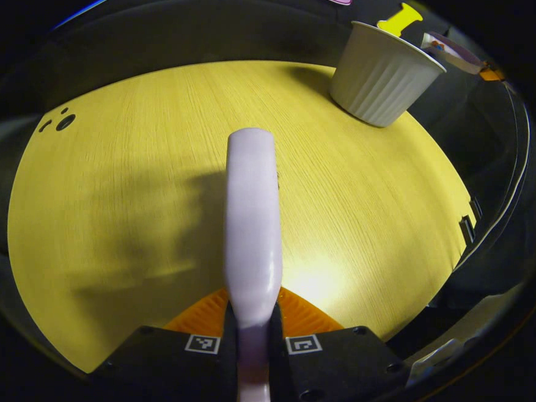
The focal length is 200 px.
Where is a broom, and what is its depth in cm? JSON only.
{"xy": [253, 220], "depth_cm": 11.1}
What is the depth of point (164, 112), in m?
0.26
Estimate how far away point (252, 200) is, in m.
0.11
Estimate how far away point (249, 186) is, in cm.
11.7
